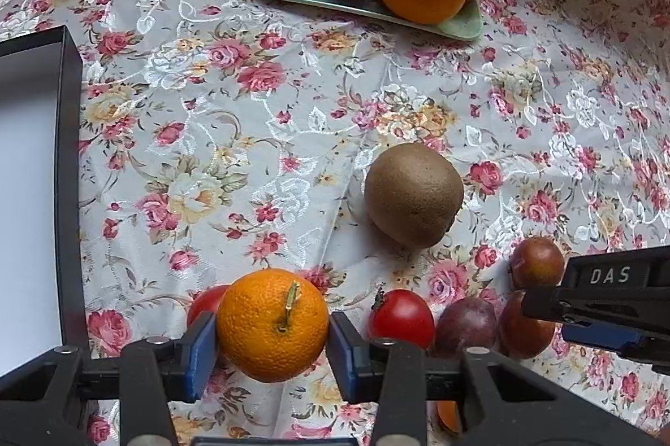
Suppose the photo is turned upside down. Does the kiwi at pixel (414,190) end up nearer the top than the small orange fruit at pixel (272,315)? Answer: No
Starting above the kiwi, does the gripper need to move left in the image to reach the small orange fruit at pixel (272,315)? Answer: Yes
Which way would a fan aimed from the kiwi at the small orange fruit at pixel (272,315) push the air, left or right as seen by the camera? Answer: Left
